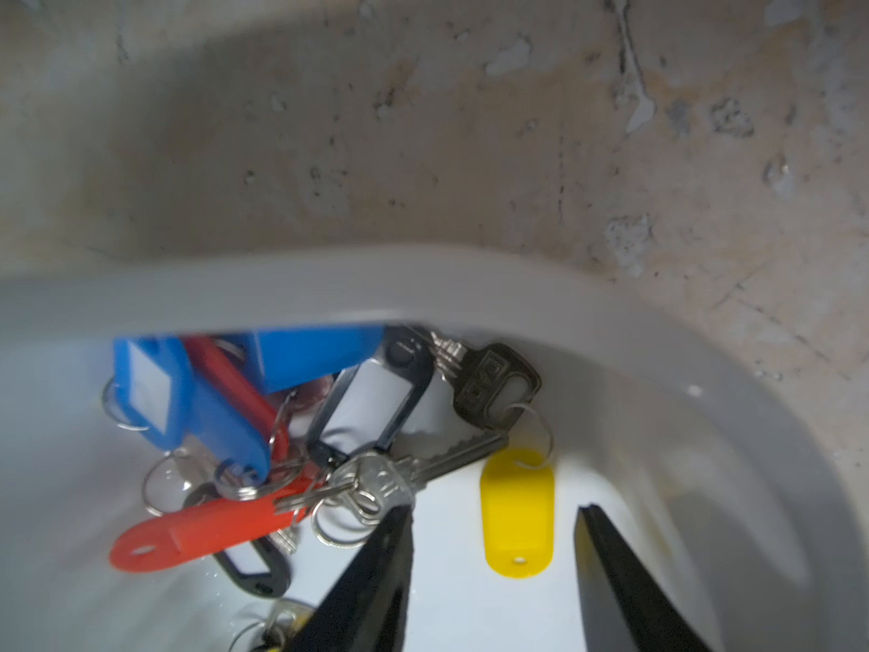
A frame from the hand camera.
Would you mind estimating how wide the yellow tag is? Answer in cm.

2.2 cm

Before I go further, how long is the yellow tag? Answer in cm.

4.0 cm

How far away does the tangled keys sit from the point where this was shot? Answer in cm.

11.1 cm

